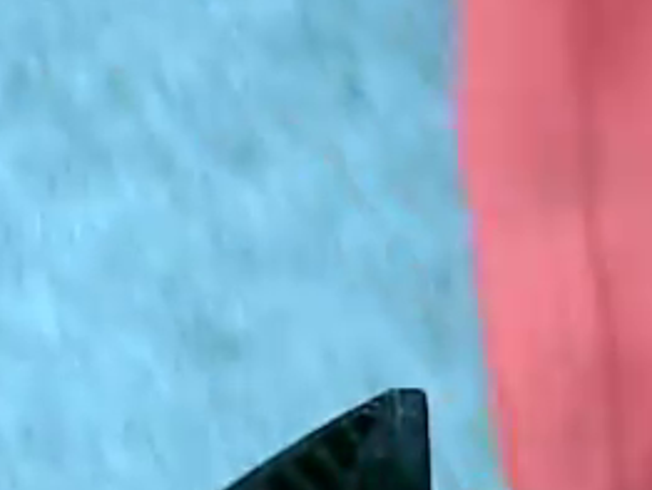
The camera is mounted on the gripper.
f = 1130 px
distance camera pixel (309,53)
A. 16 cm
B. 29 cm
A. 16 cm
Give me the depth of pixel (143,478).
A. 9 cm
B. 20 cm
B. 20 cm
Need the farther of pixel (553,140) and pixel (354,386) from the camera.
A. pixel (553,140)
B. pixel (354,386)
B. pixel (354,386)
